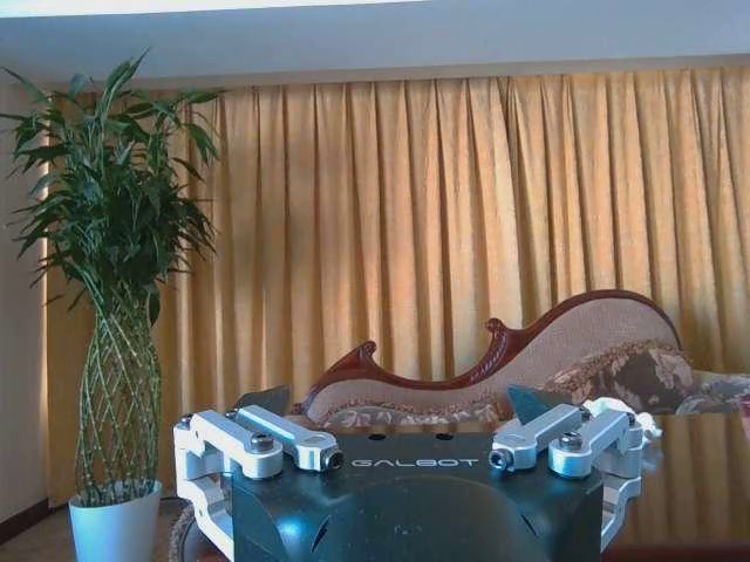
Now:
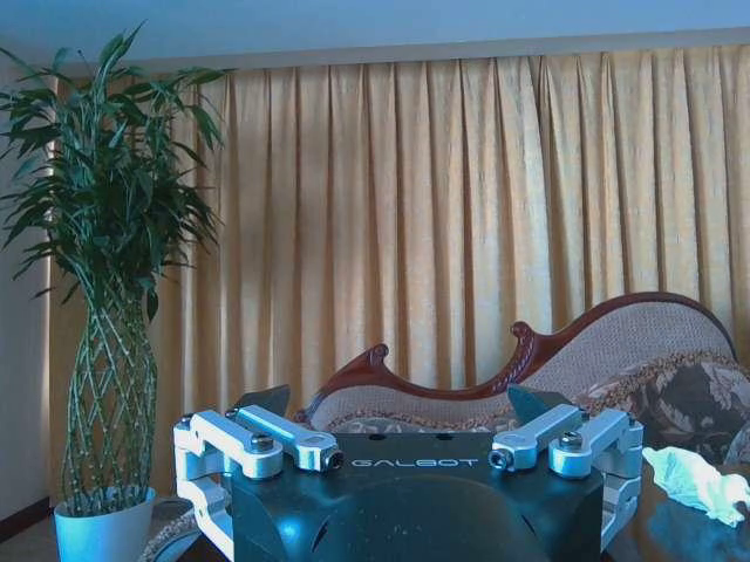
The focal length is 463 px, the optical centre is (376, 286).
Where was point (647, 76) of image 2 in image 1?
[602, 96]
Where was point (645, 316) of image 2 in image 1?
[602, 311]
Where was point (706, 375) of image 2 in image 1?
[652, 360]
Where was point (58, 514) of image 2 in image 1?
[72, 505]
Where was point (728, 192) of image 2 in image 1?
[674, 200]
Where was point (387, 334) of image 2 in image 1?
[372, 332]
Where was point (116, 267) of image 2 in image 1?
[124, 275]
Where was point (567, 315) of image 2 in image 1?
[536, 312]
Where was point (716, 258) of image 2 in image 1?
[665, 259]
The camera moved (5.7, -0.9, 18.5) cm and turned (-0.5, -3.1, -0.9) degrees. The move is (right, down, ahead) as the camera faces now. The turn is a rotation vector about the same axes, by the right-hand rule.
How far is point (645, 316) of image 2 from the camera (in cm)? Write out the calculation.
Same point in image 1: (602, 311)
Lens distortion: small
Corrected for the turn = (602, 311) rotated by (0.5, 3.1, 0.9) degrees = (633, 311)
Parallax in x = 633 - 645 = -12 px
Pixels from centre = 633 - 376 = 257 px
Depth = (focal length × move right - pixels from centre × move ahead) / parallax = (463 × 5.7 - 257 × 18.5) / (-12) = (2639.1 - 4754.5) / (-12) = -2115.4 / (-12) = 176.3 cm
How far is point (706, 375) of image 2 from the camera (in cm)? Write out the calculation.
Same point in image 1: (652, 360)
Lens distortion: small
Corrected for the turn = (652, 360) rotated by (0.5, 3.1, 0.9) degrees = (685, 363)
Parallax in x = 685 - 706 = -21 px
Pixels from centre = 685 - 376 = 309 px
Depth = (focal length × move right - pixels from centre × move ahead) / parallax = (463 × 5.7 - 309 × 18.5) / (-21) = (2639.1 - 5716.5) / (-21) = -3077.4 / (-21) = 146.5 cm
